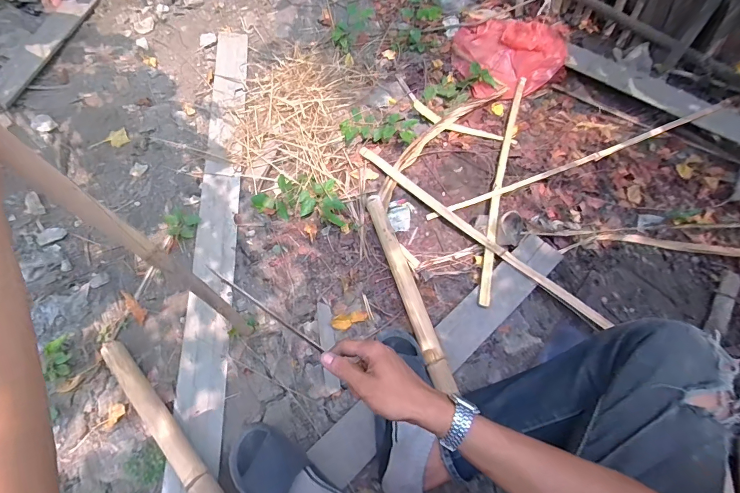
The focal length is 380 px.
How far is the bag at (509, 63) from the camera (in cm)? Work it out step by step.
Edge pixels: (451, 56), (567, 56)
Real span ≈ 42.6 cm
Apparent span = 567 − 451 = 116 px
Distance = focal length × real span ÷ apparent span = 380 × 42.6 ÷ 116 = 139.6 cm
